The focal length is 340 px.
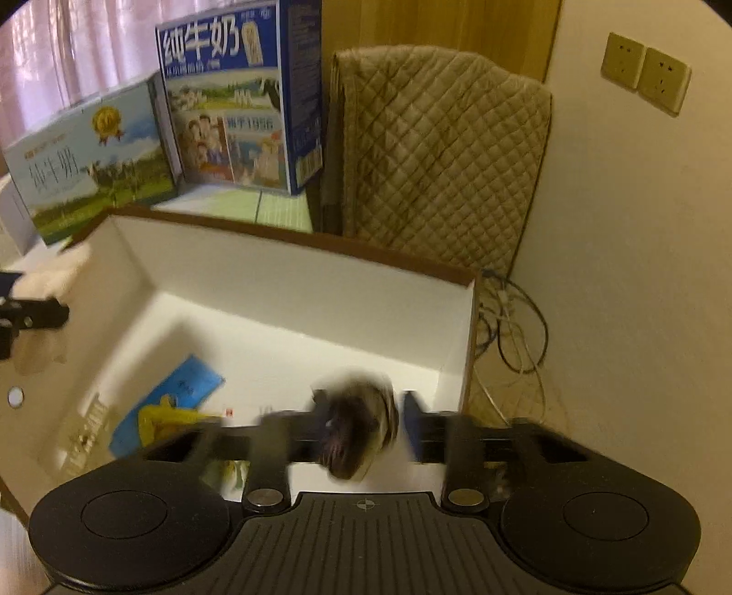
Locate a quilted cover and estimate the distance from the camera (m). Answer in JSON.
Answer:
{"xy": [438, 150], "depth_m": 0.531}

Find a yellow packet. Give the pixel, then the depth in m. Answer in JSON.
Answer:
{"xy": [160, 421], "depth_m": 0.230}

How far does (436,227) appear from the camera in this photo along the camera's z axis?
651mm

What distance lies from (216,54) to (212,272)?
296 mm

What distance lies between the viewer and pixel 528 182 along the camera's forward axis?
0.604 metres

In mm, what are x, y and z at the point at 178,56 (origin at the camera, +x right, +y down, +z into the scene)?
(-254, -356, 312)

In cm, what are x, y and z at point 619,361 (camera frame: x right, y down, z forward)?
(44.0, 7.7, 47.1)

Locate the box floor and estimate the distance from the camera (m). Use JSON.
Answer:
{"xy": [305, 369], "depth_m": 0.288}

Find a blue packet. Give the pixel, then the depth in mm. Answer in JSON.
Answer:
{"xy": [183, 388], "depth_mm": 263}

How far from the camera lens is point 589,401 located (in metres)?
0.547

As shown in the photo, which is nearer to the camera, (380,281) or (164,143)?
(380,281)

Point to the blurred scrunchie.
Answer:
(356, 430)

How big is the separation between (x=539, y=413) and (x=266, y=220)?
602 mm

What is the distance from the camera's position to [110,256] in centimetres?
27.7

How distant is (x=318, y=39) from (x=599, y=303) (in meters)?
0.612

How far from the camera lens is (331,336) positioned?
296 millimetres

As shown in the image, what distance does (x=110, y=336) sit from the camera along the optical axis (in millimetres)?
294

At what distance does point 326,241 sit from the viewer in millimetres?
220

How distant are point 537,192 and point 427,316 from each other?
1.866 ft

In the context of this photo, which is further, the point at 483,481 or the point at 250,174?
the point at 250,174

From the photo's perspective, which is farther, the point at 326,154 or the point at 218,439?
the point at 326,154

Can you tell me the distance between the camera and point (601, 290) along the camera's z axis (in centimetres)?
50.2
